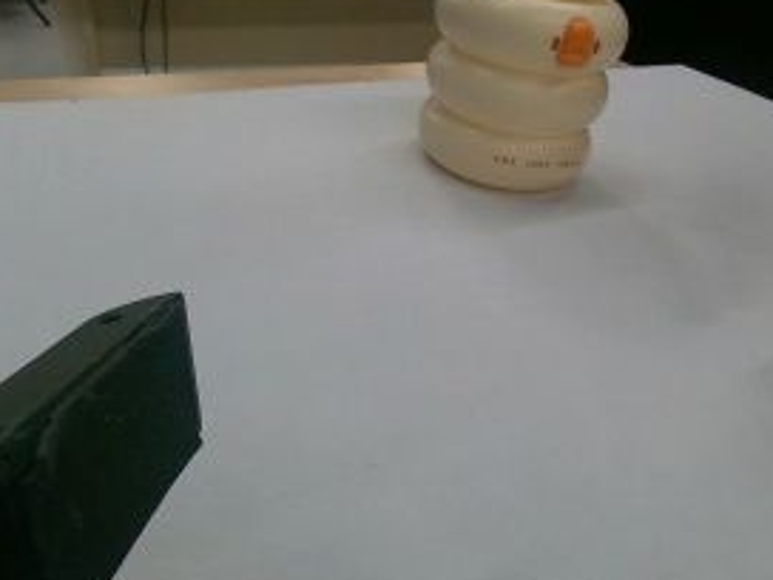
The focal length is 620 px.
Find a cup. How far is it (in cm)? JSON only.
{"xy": [532, 29], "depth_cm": 29.2}
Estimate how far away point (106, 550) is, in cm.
6.9
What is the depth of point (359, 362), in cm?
21.9
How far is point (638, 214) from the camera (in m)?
0.351
